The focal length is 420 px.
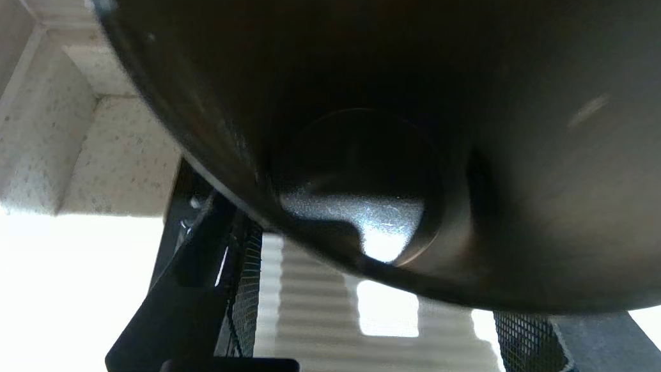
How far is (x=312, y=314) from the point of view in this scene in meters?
0.183

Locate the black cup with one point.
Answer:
(412, 110)

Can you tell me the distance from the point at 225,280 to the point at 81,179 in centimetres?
20.4

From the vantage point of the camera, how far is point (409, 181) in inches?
5.00

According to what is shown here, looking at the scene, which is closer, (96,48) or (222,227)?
(222,227)

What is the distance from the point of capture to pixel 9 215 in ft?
0.630

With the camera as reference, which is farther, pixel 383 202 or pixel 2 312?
pixel 2 312

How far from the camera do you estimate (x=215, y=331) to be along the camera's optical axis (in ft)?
0.199

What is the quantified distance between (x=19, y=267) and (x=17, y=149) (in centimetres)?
5.7

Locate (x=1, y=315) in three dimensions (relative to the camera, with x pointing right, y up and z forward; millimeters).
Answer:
(-147, -58, 184)

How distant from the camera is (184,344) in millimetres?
59

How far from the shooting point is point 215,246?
0.239 feet

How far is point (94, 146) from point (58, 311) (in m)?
0.093

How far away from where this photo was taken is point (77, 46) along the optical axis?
22.1cm

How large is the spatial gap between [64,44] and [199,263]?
0.700 ft

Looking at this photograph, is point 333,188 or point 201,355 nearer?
point 201,355

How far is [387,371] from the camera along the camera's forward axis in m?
0.166

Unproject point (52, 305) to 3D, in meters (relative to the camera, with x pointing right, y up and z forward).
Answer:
(-0.136, -0.059, 0.202)

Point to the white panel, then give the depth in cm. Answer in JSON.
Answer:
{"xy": [311, 333], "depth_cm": 17.9}
